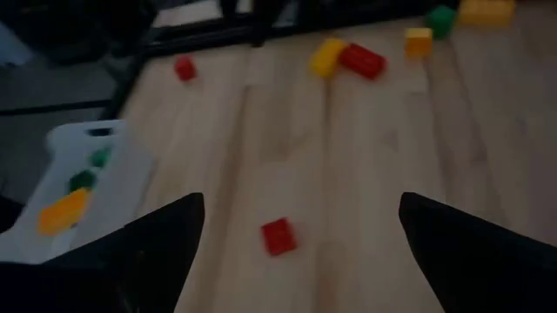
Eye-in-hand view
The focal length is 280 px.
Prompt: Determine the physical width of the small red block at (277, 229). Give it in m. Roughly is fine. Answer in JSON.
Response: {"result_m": 0.03}

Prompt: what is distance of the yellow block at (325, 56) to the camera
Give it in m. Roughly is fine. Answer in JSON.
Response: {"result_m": 0.44}

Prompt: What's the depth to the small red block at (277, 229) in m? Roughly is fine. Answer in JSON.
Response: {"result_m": 0.31}

